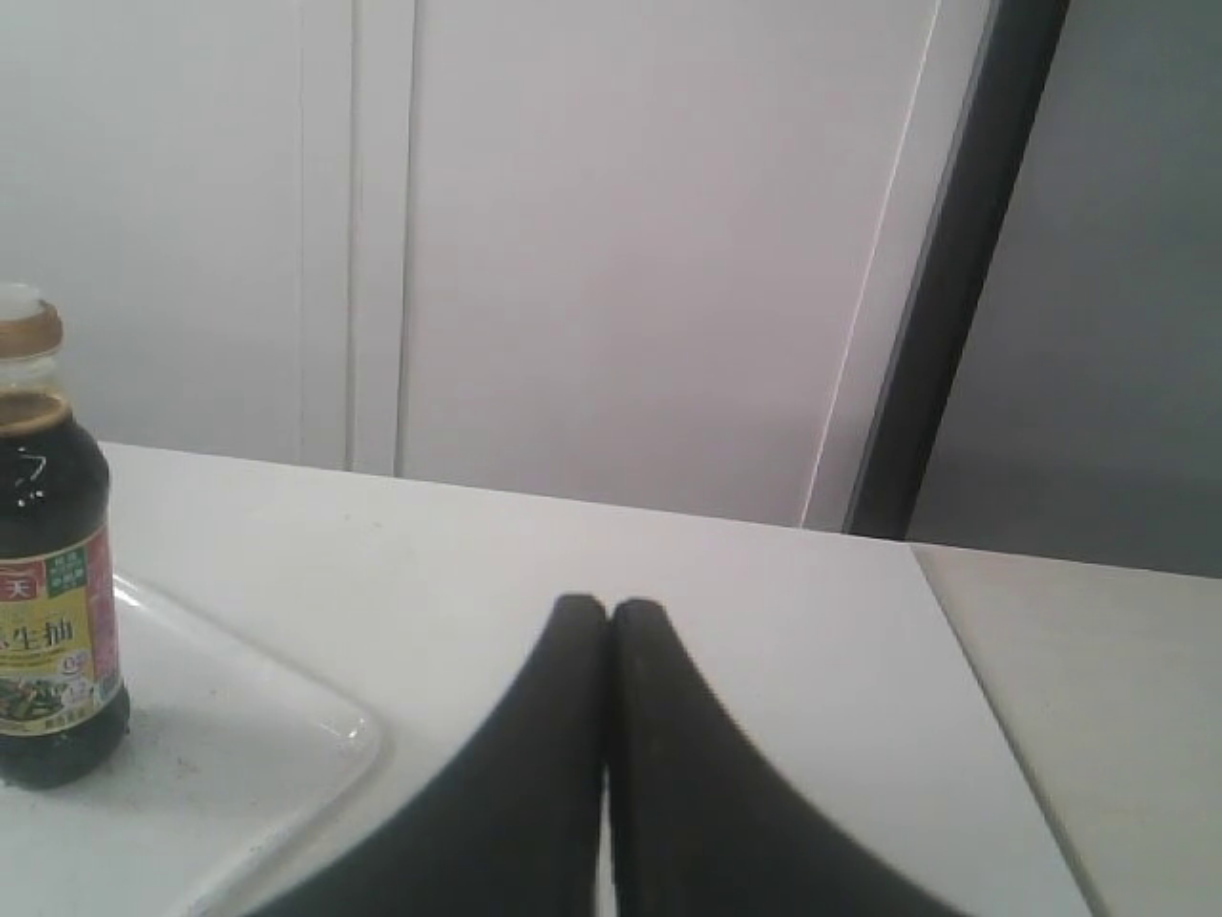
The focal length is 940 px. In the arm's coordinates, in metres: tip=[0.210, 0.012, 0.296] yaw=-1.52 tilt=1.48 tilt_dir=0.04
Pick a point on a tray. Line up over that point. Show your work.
Tray: pixel (239, 749)
Going straight down, the gripper lands: below the picture
Error right in the picture ≈ -0.162 m
Error up in the picture ≈ 0.272 m
Picture right, in the arm's axes = (cos(yaw), sin(yaw)) = (cos(-1.52), sin(-1.52)) = (0.051, -0.999)
Picture up, in the arm's axes = (-sin(yaw), cos(yaw)) = (0.999, 0.051)
Move = error right × picture right + error up × picture up = -0.162 × (0.051, -0.999) + 0.272 × (0.999, 0.051) = (0.263, 0.176) m
Goal = tip + move = (0.210, 0.012) + (0.263, 0.176) = (0.473, 0.188) m
Length of the move = √(0.263² + 0.176²) = 0.316 m
Lined up before moving (within 0.02 m)? 0.316 ≥ 0.02, so no
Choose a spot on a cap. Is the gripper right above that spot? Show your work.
Cap: pixel (31, 329)
Going straight down, the gripper lands: below the picture
Error right in the picture ≈ -0.223 m
Error up in the picture ≈ 0.269 m
Picture right, in the arm's axes = (cos(yaw), sin(yaw)) = (cos(-1.52), sin(-1.52)) = (0.051, -0.999)
Picture up, in the arm's axes = (-sin(yaw), cos(yaw)) = (0.999, 0.051)
Move = error right × picture right + error up × picture up = -0.223 × (0.051, -0.999) + 0.269 × (0.999, 0.051) = (0.257, 0.236) m
Goal = tip + move = (0.210, 0.012) + (0.257, 0.236) = (0.467, 0.248) m
Length of the move = √(0.257² + 0.236²) = 0.349 m
Lined up (within 0.02 m)? 0.349 ≥ 0.02, so no
